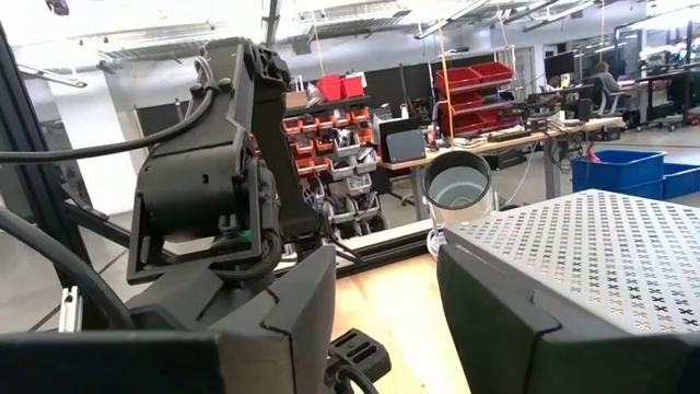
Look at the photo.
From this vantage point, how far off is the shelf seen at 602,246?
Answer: The shelf seen at 602,246 sits 0.311 m from the camera.
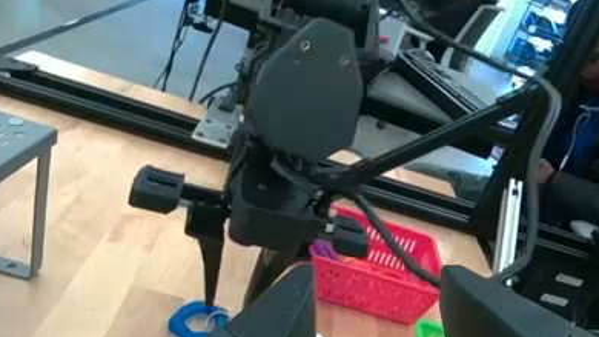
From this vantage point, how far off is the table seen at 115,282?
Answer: The table seen at 115,282 sits 0.439 m from the camera.
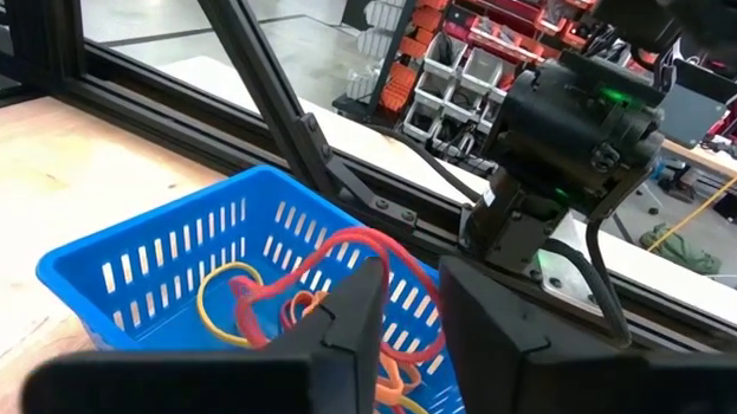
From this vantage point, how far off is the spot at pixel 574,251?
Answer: The spot at pixel 574,251 sits 0.253 m from the camera.
